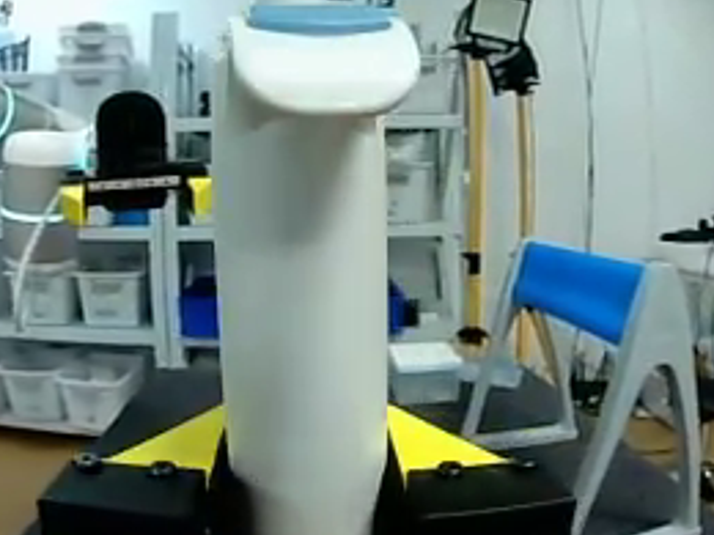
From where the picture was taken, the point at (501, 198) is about 8.9 ft away.
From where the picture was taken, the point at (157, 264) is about 7.0 ft away.
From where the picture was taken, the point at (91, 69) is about 6.8 ft away.
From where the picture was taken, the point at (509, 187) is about 9.0 ft away.
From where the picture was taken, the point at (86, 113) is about 6.9 ft away.
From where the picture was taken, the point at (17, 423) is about 7.1 ft away.
